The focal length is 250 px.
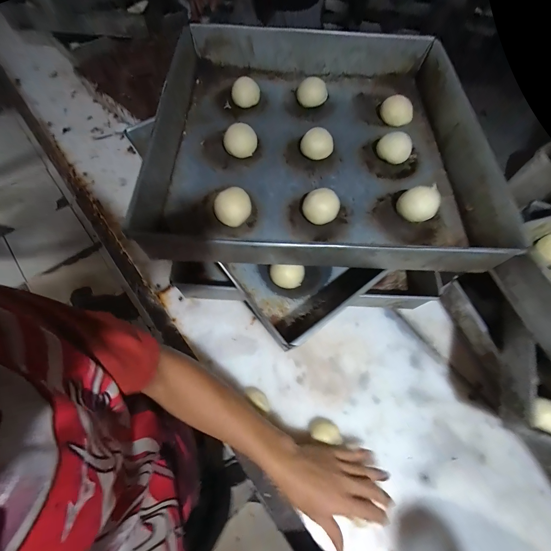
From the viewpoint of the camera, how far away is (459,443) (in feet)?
1.352

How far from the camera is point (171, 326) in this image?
49.2 cm

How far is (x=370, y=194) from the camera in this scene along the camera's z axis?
35.8cm

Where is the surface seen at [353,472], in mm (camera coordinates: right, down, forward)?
(107, 271, 350)

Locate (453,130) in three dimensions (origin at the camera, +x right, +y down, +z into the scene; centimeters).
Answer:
(25.7, -20.9, 36.6)

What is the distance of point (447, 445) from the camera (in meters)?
0.410

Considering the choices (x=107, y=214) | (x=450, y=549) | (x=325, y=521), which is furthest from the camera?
(x=107, y=214)

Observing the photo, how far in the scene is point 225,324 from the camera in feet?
1.598

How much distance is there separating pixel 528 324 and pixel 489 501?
0.903 feet

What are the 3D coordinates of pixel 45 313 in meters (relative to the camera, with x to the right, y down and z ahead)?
(-0.198, 0.033, 0.219)

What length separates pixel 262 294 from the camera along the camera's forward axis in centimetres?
36.7

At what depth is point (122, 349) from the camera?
27.8cm

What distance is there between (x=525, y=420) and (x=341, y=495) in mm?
255

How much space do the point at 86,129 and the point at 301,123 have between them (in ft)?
2.064

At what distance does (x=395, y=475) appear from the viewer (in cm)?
39.2

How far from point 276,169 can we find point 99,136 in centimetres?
62.0

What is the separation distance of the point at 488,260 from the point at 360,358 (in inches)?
10.55

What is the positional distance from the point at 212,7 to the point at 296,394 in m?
1.397

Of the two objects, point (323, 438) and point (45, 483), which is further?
point (323, 438)

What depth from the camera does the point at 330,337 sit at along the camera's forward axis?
0.475 m

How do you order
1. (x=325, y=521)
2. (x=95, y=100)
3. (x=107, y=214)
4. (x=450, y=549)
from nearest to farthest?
(x=325, y=521), (x=450, y=549), (x=107, y=214), (x=95, y=100)
